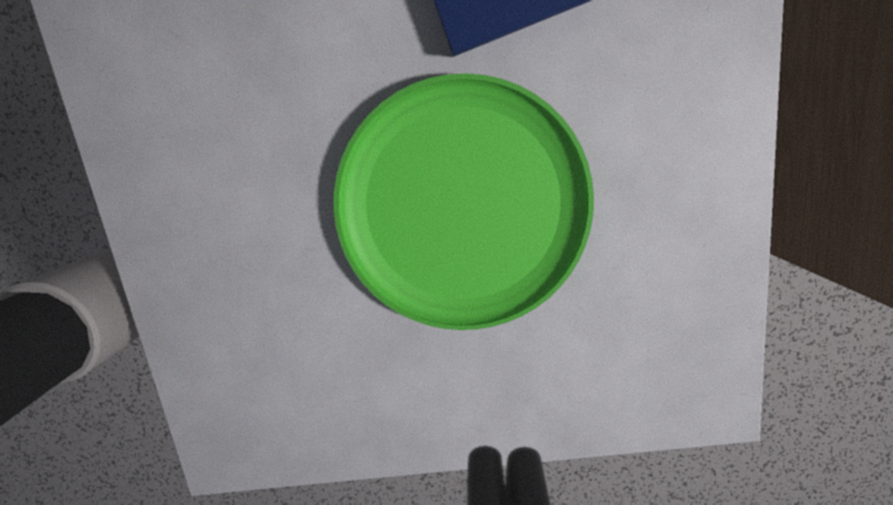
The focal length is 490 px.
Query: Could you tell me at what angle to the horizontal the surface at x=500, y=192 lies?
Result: 0 degrees
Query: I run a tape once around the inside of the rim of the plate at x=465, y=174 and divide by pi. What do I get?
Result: 18.8 cm
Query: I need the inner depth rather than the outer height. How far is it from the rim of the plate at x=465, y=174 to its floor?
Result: 1.3 cm
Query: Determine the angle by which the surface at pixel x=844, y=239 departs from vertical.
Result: 0 degrees
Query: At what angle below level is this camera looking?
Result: 74 degrees
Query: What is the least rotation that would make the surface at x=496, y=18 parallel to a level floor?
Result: 0 degrees
